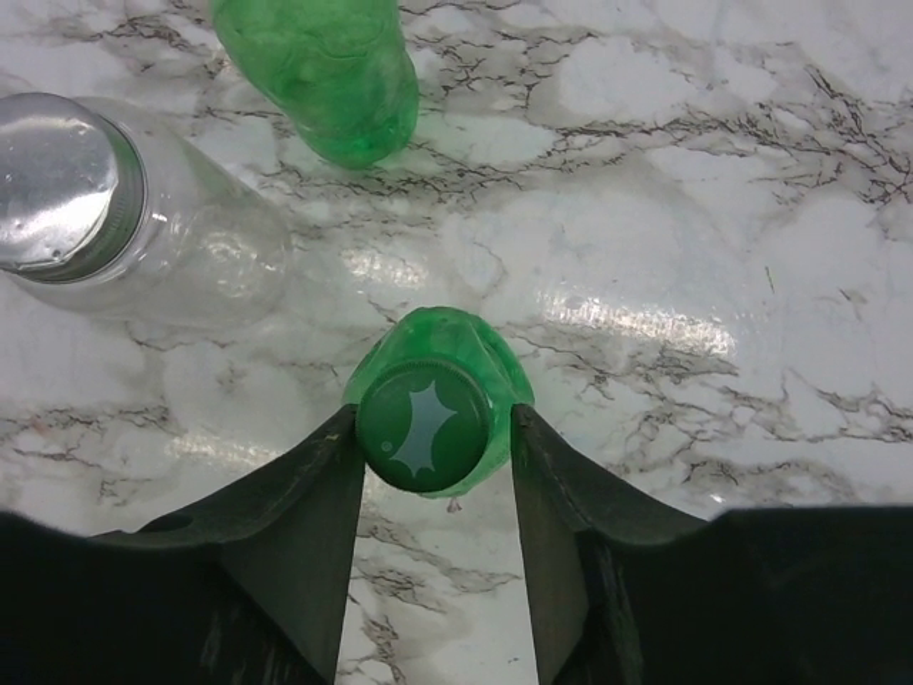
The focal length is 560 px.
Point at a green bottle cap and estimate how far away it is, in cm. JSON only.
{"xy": [422, 421], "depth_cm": 11.9}
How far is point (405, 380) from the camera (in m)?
0.120
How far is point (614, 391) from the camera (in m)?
0.275
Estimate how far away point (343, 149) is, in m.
0.247
